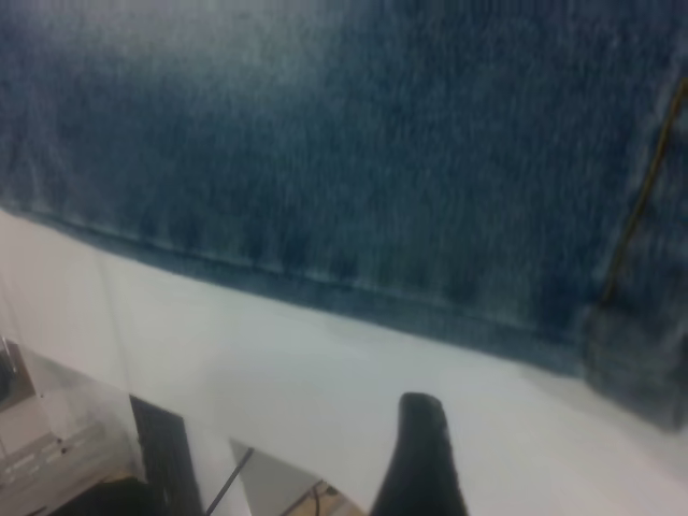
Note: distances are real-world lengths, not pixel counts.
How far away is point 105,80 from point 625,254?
168mm

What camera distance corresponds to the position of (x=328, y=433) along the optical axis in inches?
8.50

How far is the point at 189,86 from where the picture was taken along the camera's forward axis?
19.0 cm

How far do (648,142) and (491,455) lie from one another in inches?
3.63

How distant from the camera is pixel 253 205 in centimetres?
19.2

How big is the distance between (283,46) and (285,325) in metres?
0.09

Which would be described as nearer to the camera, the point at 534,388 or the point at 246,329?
the point at 534,388

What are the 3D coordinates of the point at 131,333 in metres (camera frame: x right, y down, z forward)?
(-0.088, 0.030, 0.281)

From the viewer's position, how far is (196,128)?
0.19m

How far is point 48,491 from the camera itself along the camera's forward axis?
123.3 cm

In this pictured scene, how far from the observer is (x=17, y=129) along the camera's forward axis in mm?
270

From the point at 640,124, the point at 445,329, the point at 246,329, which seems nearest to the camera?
the point at 640,124

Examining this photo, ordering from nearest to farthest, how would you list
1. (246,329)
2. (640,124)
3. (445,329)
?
(640,124)
(445,329)
(246,329)

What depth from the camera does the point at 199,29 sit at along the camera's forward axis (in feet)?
0.59

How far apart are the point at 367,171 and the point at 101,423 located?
1.33 meters

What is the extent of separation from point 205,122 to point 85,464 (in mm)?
1270

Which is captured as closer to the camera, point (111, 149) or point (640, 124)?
point (640, 124)

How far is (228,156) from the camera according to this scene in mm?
190

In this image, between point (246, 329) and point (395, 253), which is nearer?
point (395, 253)

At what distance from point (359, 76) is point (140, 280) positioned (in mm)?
146

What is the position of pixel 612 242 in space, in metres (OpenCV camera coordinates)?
(0.055, -0.004, 0.132)

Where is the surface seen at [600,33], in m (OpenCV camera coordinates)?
(0.047, -0.041, 0.117)

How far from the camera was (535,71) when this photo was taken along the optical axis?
127mm
